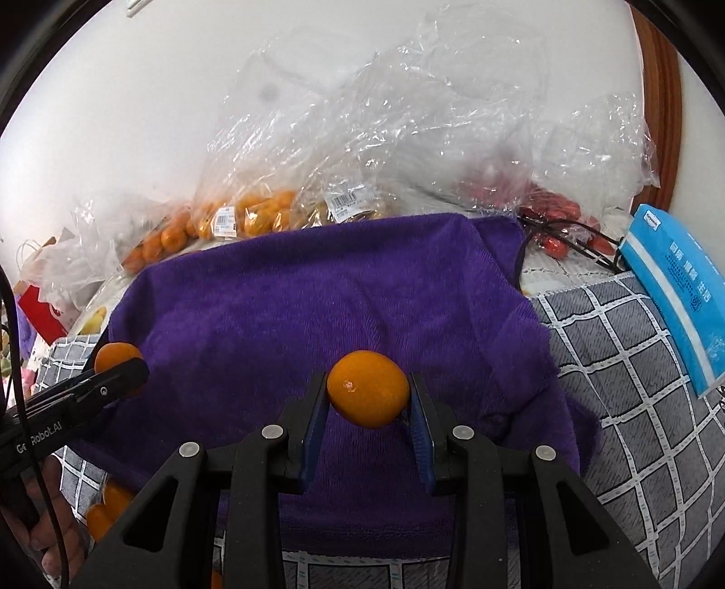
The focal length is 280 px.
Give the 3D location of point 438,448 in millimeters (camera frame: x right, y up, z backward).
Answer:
(20, -39, -69)

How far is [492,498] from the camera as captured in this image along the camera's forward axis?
0.05m

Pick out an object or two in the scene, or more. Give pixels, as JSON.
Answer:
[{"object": "grey checked cloth", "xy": [635, 408]}, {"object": "blue packet", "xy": [680, 290]}]

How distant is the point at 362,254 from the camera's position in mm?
221

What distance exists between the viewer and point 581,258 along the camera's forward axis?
194mm

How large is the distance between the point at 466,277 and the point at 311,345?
0.11 meters

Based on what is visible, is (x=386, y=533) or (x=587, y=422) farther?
(x=587, y=422)

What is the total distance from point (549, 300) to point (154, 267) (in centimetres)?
36.7

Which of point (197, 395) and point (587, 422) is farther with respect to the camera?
point (197, 395)

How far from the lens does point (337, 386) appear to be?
101mm

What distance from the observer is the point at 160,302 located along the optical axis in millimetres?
228

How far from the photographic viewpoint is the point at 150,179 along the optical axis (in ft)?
1.11

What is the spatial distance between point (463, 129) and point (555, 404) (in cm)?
19.5

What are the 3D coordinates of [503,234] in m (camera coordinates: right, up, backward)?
(0.114, 0.063, -0.210)

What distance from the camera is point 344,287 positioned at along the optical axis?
207mm

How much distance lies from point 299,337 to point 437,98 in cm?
20.1

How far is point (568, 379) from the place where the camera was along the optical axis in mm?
123

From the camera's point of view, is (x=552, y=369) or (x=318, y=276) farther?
(x=318, y=276)
